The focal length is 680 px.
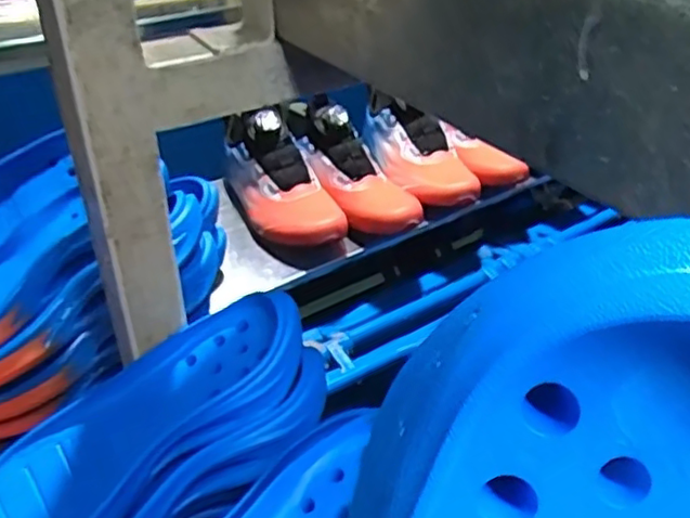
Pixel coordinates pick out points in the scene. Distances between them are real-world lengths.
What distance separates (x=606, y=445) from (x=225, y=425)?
35.6 cm

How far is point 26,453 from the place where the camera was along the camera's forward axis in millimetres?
455

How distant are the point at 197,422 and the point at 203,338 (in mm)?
66

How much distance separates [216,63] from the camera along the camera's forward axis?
389 millimetres

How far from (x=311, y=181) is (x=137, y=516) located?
0.436m

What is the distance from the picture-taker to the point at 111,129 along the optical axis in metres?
0.389

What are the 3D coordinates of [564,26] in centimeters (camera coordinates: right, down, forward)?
(7.8, -8.3, 23.9)

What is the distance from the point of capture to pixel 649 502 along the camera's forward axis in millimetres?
117

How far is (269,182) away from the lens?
77.3 cm

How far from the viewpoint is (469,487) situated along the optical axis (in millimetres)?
119

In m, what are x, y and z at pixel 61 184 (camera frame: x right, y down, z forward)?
(-0.248, -0.065, 0.615)

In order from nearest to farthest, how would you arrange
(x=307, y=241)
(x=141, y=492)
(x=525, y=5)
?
(x=525, y=5), (x=141, y=492), (x=307, y=241)

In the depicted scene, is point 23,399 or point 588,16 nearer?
point 588,16

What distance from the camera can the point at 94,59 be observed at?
361mm

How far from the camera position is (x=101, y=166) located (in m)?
0.389

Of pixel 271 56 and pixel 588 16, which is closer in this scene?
pixel 588 16

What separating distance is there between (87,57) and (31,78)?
3.471 feet

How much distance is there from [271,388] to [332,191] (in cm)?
38.3

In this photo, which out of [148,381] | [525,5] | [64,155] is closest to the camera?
[525,5]

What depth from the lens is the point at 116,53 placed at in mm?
363

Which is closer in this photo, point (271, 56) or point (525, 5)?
point (525, 5)

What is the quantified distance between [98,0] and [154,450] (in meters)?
0.257

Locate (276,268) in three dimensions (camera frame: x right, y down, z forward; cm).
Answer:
(-7.3, 1.0, 74.0)
